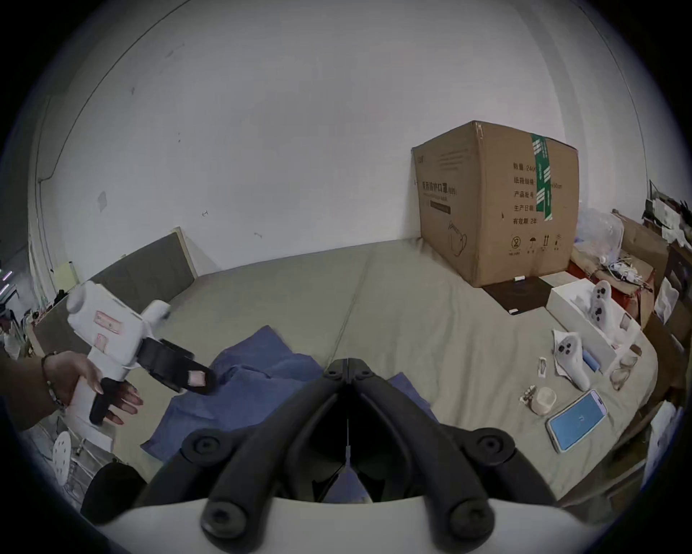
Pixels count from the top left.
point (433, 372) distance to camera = 33.9 cm.
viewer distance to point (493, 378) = 28.6 cm.
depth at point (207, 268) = 120.8 cm.
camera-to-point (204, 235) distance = 110.9 cm.
